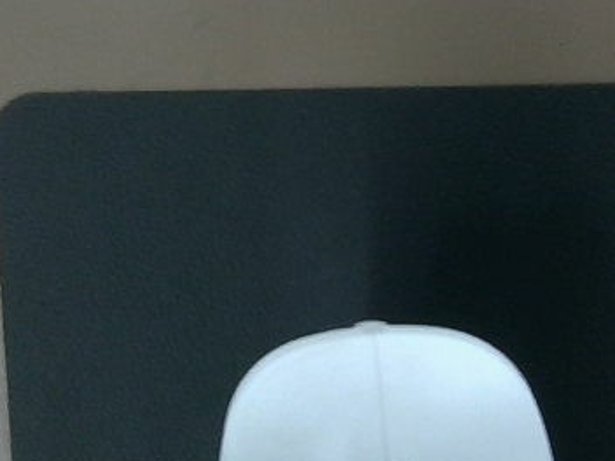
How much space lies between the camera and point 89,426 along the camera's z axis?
0.21 metres

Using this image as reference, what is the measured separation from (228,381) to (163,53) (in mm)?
83

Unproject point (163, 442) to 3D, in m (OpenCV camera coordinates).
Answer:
(-0.037, 0.054, 0.206)

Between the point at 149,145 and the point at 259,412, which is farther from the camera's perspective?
the point at 149,145

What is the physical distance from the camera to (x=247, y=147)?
0.656 feet

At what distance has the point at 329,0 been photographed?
197 mm

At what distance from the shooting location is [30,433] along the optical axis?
0.21 metres

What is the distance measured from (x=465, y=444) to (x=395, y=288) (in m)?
0.07

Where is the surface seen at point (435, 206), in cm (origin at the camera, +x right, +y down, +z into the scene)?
(3.2, -0.6, 19.9)

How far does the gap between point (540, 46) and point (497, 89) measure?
1.5 centimetres

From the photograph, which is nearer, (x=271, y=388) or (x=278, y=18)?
(x=271, y=388)

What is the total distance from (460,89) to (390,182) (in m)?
0.03

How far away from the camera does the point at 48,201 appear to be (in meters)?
0.20

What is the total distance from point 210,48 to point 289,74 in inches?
0.79

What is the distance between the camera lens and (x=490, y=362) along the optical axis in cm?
13.9

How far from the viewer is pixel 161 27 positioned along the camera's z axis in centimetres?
19.9

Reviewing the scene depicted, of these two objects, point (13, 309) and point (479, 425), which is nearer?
point (479, 425)

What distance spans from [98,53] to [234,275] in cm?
6.3

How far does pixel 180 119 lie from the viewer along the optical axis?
0.20 m

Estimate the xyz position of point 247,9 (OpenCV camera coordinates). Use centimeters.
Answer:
(-1.5, -5.3, 19.8)

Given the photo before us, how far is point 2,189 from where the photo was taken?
7.98 inches
